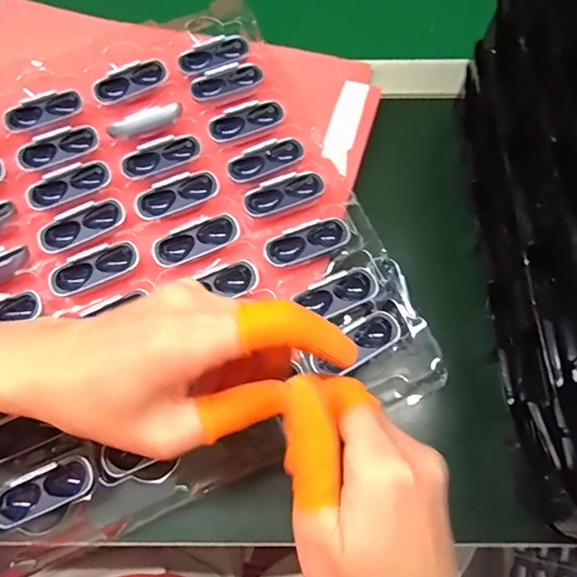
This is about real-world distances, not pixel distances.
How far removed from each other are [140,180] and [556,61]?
0.268 metres

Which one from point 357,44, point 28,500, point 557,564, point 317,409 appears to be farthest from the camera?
point 557,564

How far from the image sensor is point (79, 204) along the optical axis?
1.125ft

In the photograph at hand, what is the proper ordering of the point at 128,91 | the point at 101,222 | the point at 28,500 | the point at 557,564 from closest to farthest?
the point at 28,500 → the point at 101,222 → the point at 128,91 → the point at 557,564

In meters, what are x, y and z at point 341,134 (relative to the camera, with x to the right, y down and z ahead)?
(0.042, -0.122, 0.382)

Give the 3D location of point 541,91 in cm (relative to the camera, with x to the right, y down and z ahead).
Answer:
(13.8, -10.7, 26.3)

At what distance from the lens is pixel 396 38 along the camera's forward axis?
51.0cm

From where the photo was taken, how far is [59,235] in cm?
33.6

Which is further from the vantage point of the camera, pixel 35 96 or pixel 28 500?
pixel 35 96

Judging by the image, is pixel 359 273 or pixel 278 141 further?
pixel 278 141

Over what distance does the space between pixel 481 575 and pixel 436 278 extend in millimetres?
836

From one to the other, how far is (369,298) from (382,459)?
157mm

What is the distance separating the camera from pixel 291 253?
0.334 metres

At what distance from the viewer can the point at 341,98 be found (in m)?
0.393

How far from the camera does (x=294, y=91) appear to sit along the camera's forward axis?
381 mm

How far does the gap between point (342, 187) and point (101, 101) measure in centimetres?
19.9

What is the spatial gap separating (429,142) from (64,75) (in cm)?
30.2

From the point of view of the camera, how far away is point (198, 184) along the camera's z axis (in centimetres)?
35.5

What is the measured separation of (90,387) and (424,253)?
27.6 cm

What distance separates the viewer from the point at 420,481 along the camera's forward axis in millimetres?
177

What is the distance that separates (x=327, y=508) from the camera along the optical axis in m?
0.176

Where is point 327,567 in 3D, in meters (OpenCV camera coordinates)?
(0.014, 0.100, 0.172)

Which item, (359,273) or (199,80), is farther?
(199,80)
